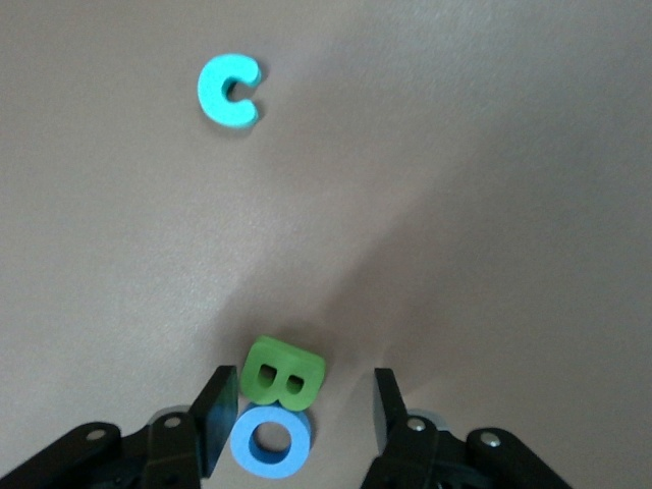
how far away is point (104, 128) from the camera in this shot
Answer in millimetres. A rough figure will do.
152
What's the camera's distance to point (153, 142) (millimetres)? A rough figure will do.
152
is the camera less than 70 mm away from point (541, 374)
no
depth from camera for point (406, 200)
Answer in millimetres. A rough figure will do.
152
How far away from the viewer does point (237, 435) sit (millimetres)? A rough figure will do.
160
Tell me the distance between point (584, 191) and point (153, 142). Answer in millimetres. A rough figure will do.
167
